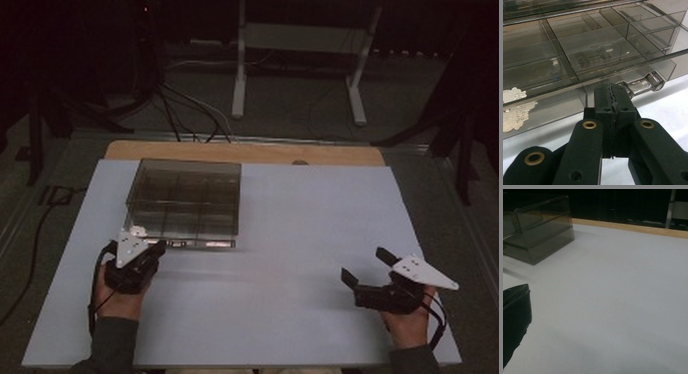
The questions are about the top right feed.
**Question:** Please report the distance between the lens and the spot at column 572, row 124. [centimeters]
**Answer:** 18.7 cm

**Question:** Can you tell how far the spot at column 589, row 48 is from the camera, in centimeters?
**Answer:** 17.2 cm

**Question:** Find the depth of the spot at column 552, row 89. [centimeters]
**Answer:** 9.2 cm

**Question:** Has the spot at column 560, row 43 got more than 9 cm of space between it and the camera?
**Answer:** yes

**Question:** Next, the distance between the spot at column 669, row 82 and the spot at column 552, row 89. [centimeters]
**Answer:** 19.1 cm

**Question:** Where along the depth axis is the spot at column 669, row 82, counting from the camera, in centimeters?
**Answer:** 23.5 cm

